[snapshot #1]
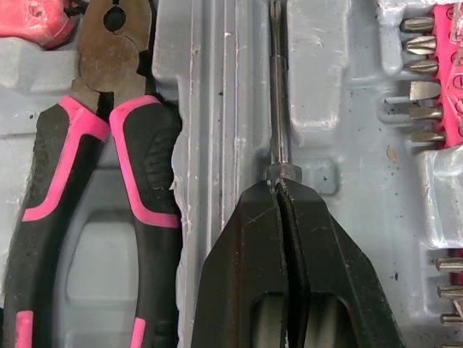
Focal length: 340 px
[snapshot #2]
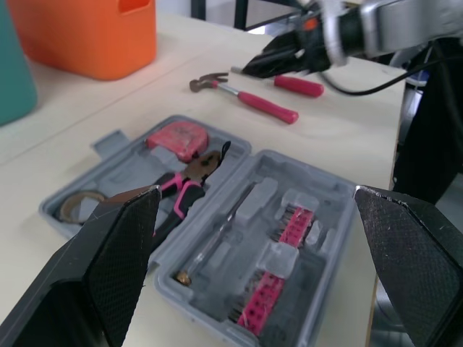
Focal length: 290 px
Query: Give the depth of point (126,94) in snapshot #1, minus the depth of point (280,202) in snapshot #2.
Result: -169 mm.
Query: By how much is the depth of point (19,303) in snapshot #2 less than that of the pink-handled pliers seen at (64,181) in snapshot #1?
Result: 57 mm.
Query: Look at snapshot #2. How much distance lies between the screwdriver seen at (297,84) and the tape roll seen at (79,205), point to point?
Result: 380 mm.
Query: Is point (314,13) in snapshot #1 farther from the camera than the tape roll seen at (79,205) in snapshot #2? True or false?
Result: False.
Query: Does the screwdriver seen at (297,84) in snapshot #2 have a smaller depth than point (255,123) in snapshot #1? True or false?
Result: False.
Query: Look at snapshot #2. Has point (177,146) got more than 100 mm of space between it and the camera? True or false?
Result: True.
